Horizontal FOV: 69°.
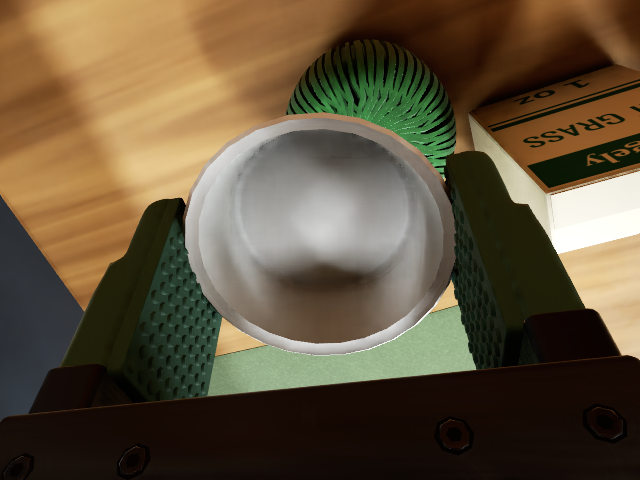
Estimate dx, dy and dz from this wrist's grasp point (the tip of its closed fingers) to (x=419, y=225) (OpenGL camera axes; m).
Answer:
(0.027, 0.001, 0.000)

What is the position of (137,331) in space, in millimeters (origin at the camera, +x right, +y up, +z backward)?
(-36, -18, -93)

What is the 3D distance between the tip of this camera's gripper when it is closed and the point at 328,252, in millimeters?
14

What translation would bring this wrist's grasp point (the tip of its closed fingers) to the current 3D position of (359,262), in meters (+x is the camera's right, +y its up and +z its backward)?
(0.012, -0.010, -0.014)

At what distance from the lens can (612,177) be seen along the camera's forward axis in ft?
0.486

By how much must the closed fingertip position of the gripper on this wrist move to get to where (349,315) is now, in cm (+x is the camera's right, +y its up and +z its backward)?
(0.8, -2.5, -0.9)

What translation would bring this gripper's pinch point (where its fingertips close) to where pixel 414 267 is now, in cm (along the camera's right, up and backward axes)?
(2.6, -1.1, -0.1)

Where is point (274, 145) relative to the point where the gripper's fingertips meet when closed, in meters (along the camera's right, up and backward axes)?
(-0.013, 0.023, 0.003)

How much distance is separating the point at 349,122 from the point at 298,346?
66 mm

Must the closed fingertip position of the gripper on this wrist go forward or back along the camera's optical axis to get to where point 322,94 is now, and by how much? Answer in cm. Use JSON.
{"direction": "forward", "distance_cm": 4.8}

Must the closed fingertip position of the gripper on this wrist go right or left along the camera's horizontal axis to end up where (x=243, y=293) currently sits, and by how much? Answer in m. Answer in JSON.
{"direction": "left", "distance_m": 0.023}

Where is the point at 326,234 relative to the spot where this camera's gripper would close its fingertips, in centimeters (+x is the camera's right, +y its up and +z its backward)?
(0.1, -0.1, -0.9)

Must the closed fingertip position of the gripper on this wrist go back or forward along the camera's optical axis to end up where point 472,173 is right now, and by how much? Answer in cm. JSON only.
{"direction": "back", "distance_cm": 2.6}

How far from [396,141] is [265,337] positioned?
0.066 m

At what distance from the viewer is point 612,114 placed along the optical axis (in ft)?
0.605

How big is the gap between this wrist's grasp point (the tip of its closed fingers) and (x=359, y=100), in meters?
0.070

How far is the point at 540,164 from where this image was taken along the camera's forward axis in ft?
0.554

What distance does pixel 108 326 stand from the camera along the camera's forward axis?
0.303 ft

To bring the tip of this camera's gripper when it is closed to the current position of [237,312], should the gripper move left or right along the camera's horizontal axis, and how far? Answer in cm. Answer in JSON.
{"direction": "left", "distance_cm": 2.4}

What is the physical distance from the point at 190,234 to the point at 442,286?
6.6cm
